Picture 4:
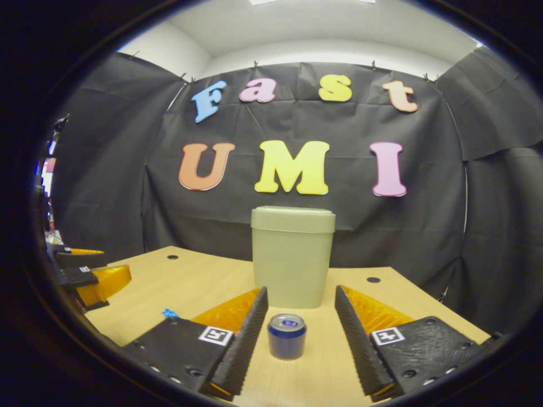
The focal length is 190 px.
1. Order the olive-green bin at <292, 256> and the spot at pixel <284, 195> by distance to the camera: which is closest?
The olive-green bin at <292, 256>
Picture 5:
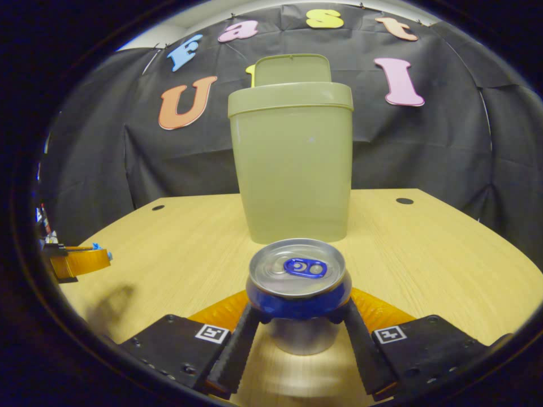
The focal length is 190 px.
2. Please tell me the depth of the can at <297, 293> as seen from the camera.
78 millimetres
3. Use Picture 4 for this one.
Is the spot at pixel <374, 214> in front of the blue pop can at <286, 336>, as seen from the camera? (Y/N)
N
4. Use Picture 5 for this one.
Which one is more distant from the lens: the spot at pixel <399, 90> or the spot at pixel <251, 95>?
The spot at pixel <399, 90>
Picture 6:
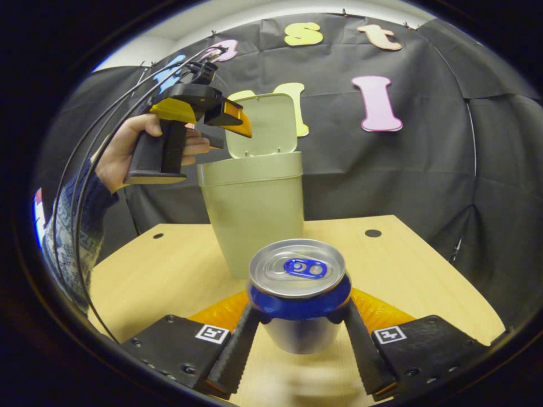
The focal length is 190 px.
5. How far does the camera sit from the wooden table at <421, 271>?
278 millimetres
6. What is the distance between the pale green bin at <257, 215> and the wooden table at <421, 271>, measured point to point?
395 millimetres
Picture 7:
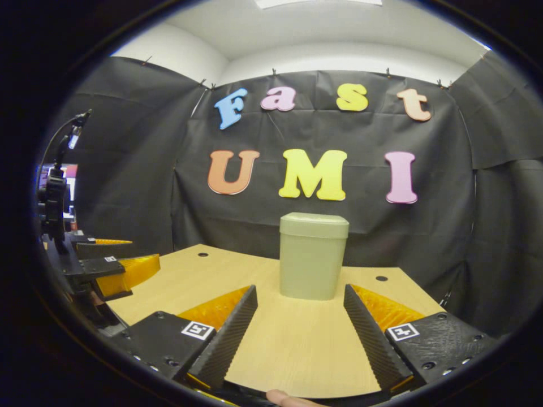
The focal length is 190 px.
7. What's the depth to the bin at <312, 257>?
492 millimetres
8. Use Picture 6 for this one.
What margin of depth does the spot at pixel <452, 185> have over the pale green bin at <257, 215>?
140 millimetres
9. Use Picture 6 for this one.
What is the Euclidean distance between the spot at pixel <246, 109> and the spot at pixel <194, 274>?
522 millimetres
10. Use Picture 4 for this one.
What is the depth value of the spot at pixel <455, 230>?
543 millimetres
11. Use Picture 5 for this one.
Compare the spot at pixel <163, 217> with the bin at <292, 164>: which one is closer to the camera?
The bin at <292, 164>
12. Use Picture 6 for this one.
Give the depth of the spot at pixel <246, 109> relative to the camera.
433 millimetres
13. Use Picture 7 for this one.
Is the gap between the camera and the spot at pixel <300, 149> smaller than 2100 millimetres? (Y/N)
Y
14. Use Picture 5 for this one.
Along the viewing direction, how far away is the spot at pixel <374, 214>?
385 millimetres
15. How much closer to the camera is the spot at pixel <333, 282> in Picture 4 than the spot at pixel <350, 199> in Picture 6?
88 millimetres
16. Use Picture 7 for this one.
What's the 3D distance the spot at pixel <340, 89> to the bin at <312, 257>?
1130 millimetres
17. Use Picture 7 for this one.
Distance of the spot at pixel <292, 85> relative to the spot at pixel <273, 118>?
335 millimetres
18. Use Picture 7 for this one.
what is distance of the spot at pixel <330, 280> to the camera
488 millimetres
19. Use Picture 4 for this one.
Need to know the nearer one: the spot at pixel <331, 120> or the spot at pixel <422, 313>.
The spot at pixel <422, 313>
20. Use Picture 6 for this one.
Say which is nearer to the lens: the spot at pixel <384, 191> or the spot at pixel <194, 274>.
The spot at pixel <194, 274>
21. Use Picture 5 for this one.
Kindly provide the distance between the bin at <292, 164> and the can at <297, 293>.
220 millimetres
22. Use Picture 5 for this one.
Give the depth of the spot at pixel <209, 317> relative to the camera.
86 millimetres
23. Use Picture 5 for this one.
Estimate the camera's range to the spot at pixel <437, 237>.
232 millimetres
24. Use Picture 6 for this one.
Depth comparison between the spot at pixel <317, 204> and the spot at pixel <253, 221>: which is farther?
The spot at pixel <317, 204>
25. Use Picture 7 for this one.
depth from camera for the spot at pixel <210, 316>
92 millimetres
